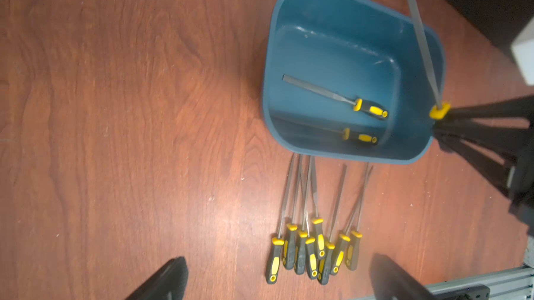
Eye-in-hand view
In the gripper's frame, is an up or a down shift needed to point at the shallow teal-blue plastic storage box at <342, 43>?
up
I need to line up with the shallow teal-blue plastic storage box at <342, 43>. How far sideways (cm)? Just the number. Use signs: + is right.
9.0
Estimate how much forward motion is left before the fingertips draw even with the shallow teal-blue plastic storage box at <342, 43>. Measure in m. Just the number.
0.259
